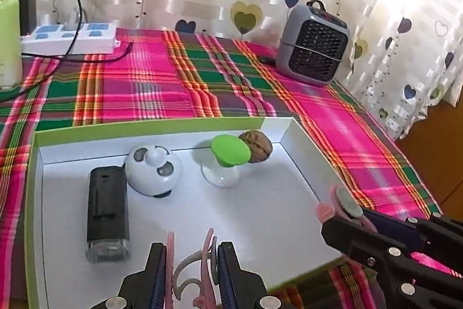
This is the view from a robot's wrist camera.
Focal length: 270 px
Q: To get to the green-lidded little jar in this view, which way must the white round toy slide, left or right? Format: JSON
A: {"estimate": "right"}
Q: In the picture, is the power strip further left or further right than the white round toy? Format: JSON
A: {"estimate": "left"}
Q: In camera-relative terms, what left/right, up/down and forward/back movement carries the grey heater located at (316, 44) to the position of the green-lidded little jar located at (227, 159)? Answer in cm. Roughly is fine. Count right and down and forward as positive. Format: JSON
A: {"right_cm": -17, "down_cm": 20, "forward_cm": -16}
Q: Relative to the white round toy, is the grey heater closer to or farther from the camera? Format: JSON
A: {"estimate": "farther"}
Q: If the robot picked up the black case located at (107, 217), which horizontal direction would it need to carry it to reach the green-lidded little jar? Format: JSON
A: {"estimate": "right"}
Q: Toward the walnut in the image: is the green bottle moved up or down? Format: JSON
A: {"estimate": "down"}
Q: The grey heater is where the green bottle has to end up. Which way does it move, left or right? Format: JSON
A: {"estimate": "right"}
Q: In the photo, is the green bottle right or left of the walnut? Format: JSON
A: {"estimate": "left"}
